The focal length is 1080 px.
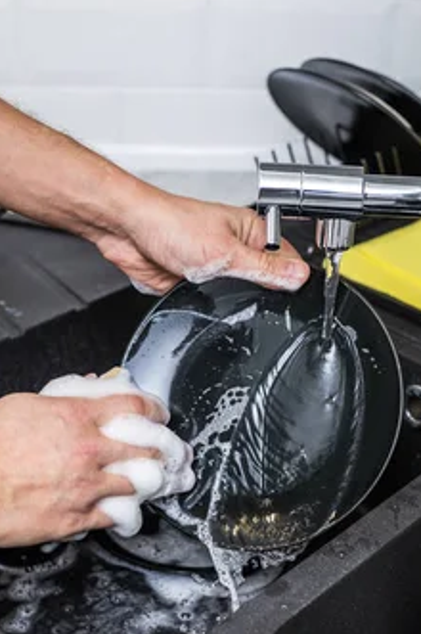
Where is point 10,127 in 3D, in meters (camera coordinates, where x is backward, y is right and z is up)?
(-0.82, -0.15, 0.14)

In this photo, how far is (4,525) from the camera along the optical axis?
0.64 meters

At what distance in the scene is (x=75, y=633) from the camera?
2.44 ft

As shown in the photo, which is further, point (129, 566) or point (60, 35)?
point (60, 35)

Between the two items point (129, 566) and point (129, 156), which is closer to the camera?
point (129, 566)

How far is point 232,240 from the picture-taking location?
817 millimetres

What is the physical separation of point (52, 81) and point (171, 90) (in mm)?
123

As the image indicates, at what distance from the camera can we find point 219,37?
1.13 m

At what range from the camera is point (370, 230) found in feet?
3.44

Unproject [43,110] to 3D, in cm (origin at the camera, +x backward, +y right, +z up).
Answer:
(-116, -18, 22)

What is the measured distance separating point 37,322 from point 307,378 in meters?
0.24

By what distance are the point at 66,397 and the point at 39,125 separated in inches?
9.3

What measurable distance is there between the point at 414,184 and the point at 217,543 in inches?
11.9

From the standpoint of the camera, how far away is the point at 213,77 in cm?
115

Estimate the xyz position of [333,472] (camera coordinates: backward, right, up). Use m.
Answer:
(-0.80, 0.09, -0.12)

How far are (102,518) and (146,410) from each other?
86 millimetres

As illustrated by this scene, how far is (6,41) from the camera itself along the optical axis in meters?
1.12

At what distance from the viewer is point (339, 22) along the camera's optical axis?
1128 mm

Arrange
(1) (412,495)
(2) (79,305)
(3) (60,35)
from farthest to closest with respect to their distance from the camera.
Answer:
(3) (60,35) > (2) (79,305) > (1) (412,495)

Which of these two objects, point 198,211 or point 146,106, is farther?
point 146,106

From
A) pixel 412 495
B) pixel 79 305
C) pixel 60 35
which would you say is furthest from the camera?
pixel 60 35

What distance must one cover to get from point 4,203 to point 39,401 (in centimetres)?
23

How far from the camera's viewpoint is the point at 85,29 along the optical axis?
112 cm
